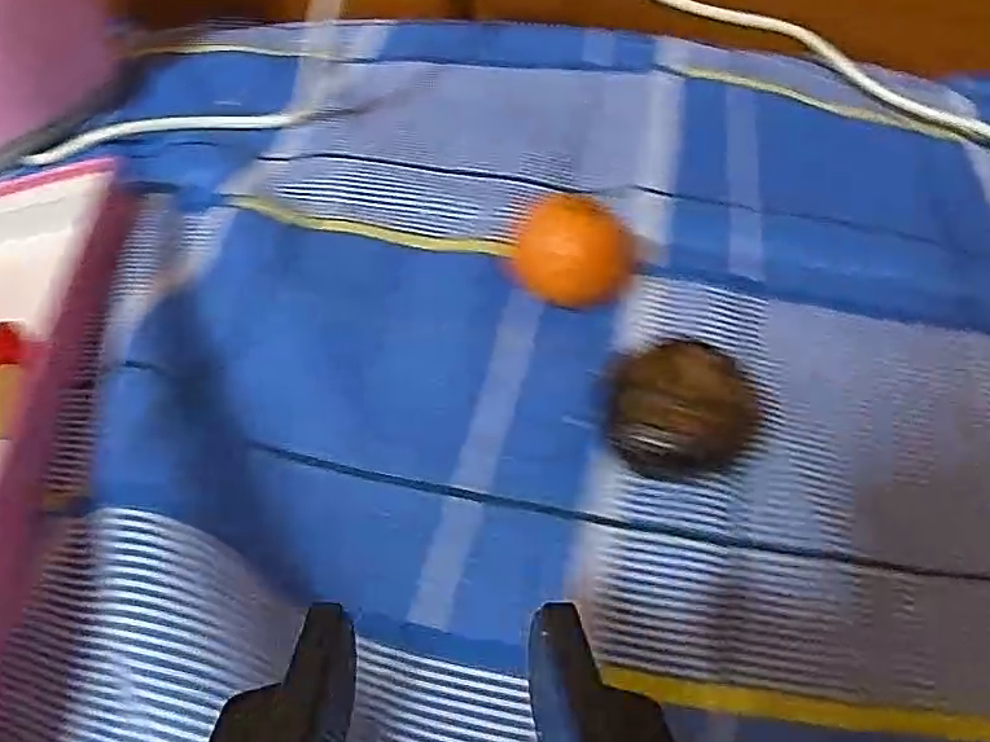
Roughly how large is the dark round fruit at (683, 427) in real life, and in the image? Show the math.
Actual span ≈ 4.0 cm
Edge pixels: (683, 339), (683, 479)
Span in the image = 479 - 339 = 140 px
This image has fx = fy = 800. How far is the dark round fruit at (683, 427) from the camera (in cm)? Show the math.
Distance from the camera = focal length · actual span / span in the image = 800 · 4.0 / 140 = 22.9 cm
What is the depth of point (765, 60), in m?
0.37
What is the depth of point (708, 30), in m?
0.40
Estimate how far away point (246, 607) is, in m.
0.18
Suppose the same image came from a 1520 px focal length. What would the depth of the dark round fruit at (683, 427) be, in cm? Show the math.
Distance from the camera = focal length · actual span / span in the image = 1520 · 4.0 / 140 = 43.4 cm
